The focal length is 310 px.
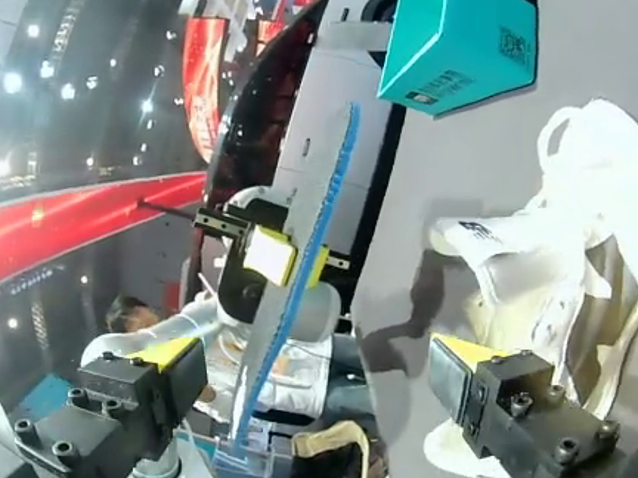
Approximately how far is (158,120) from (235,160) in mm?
3367

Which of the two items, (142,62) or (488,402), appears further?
(142,62)

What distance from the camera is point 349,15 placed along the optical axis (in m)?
2.19

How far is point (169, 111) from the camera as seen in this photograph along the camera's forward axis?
15.787ft

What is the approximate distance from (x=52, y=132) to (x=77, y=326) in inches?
140.16

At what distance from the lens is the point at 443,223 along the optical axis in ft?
0.50

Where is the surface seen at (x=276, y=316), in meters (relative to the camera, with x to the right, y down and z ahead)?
(-0.021, 0.039, 0.154)

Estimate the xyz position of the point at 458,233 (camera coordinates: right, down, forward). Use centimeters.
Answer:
(6.7, -0.2, 14.0)

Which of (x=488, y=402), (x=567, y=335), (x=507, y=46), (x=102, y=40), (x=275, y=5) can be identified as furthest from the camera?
(x=275, y=5)

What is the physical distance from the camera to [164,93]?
4.73 metres

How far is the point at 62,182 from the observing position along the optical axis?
3826mm

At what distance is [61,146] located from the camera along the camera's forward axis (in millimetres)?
3680

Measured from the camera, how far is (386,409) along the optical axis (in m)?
0.52

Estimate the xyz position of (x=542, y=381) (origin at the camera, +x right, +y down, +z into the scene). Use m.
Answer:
(0.061, 0.039, 0.062)

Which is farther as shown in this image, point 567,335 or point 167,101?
point 167,101

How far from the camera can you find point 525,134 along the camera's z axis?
311mm

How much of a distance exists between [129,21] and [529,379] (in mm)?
6664

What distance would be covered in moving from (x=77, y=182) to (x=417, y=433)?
222.86 inches

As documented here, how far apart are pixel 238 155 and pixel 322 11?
1499mm

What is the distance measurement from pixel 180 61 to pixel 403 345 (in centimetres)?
617.6

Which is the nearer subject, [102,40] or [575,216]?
[575,216]

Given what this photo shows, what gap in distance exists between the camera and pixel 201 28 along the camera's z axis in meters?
4.79

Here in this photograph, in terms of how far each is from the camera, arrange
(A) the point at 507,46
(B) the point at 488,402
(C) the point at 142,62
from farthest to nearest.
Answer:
(C) the point at 142,62 > (A) the point at 507,46 > (B) the point at 488,402
